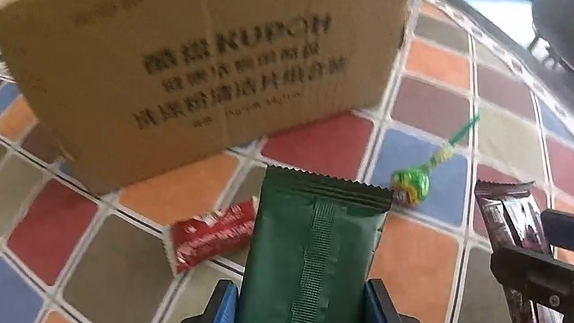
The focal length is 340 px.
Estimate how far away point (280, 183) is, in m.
0.134
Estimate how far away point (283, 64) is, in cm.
18.4
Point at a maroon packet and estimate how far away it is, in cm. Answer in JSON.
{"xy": [507, 213], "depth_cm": 13.9}
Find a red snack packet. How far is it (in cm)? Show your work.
Location: (209, 238)
Opposite edges: (207, 213), (221, 255)
Span in the image = sqrt((221 - 207)**2 + (255 - 213)**2) = 44 px
True span ~ 2.4 cm
Depth = focal length * true span / span in the image = 340 * 2.4 / 44 = 18.5 cm
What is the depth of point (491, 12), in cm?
194.1
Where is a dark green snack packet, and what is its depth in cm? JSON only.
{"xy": [311, 279], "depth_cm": 11.6}
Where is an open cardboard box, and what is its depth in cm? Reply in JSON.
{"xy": [214, 41], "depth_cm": 15.2}
